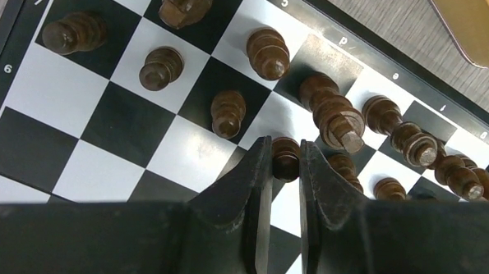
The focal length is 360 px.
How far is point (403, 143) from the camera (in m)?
0.138
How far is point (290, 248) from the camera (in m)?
0.194
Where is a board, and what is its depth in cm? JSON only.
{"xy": [68, 137], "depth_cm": 15.8}
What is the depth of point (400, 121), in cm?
15.4
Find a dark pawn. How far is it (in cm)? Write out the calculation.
Position in the image: (76, 34)
Endpoints: (42, 38), (105, 28)
Size in the image = sqrt((105 - 42)^2 + (38 - 28)^2) = 64 px
True size: about 2.4 cm
Depth = focal length * true size / size in the image = 360 * 2.4 / 64 = 13.5 cm
